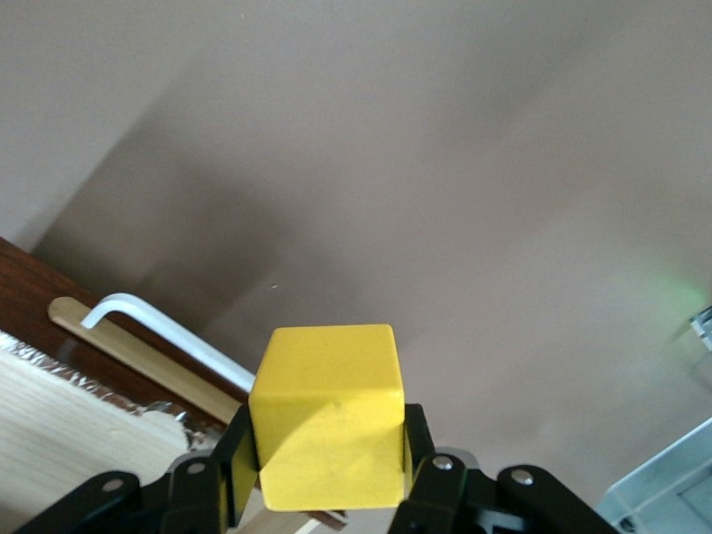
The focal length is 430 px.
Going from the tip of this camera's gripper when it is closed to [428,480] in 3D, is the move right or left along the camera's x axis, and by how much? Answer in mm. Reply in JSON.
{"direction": "right", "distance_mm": 29}

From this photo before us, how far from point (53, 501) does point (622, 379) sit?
663 millimetres

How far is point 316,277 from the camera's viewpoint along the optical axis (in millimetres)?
448

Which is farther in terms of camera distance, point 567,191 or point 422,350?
point 422,350

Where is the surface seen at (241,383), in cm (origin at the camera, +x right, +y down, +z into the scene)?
(-8.3, 8.2, 30.7)

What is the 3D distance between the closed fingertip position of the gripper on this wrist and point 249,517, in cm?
31.9

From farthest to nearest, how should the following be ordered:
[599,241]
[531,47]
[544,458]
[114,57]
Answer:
[544,458] > [599,241] > [531,47] > [114,57]

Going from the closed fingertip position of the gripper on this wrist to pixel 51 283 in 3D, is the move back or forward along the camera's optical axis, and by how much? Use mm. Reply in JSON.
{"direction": "forward", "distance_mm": 125}

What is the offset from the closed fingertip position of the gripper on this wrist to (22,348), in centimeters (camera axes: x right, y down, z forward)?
(-17.4, -1.6, 7.1)

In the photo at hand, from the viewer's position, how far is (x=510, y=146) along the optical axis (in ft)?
1.364

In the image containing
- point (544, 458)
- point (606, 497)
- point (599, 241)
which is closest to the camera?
point (599, 241)

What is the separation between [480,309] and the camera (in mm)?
497

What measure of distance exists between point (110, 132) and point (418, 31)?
10.74 inches

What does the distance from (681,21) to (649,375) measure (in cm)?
43.6

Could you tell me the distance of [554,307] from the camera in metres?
0.512

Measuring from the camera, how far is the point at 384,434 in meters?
0.143

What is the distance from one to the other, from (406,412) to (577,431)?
0.588 m

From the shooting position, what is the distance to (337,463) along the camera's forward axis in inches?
5.79

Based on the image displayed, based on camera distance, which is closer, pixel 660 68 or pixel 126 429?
pixel 126 429

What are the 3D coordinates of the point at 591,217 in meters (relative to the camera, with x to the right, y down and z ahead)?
(0.253, -0.056, 0.465)

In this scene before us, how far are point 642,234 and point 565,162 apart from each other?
0.142m

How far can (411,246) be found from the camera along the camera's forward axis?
448 millimetres

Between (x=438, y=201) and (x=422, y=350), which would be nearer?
(x=438, y=201)

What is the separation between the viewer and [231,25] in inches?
13.31

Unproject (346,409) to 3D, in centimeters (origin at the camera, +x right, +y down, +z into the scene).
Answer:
(-0.4, 4.6, 14.1)

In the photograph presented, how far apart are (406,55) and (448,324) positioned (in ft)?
0.944

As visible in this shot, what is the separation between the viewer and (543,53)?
0.383 meters
